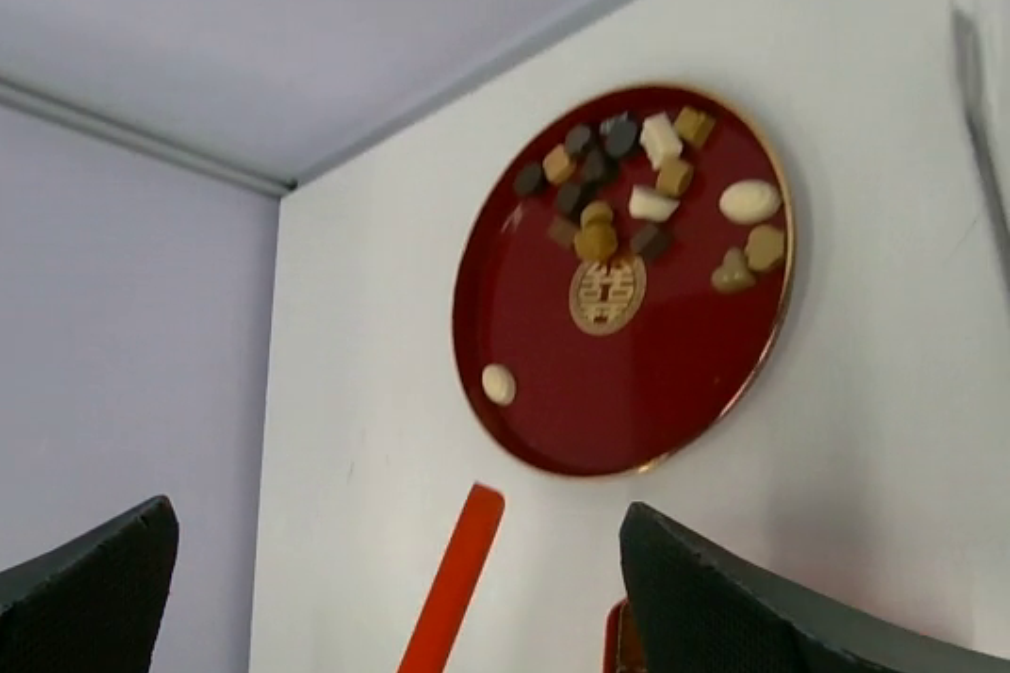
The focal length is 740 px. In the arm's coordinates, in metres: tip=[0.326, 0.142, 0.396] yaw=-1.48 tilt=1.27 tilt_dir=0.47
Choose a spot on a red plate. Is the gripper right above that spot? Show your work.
Red plate: at (609, 404)
Where the gripper would land: (953, 562)
Offset right in the image ≈ -0.202 m
Offset up in the image ≈ 0.123 m
Image right, in the arm's axes = (cos(yaw), sin(yaw)) = (cos(-1.48), sin(-1.48)) = (0.091, -0.996)
Image up, in the arm's axes = (-sin(yaw), cos(yaw)) = (0.996, 0.091)
Move = offset right × image right + offset up × image up = -0.202 × (0.091, -0.996) + 0.123 × (0.996, 0.091) = (0.104, 0.212) m
Target = tip + move = (0.326, 0.142) + (0.104, 0.212) = (0.430, 0.354) m
Length of the move = √(0.104² + 0.212²) = 0.236 m
Lined up (within 0.02 m)? 0.236 ≥ 0.02, so no
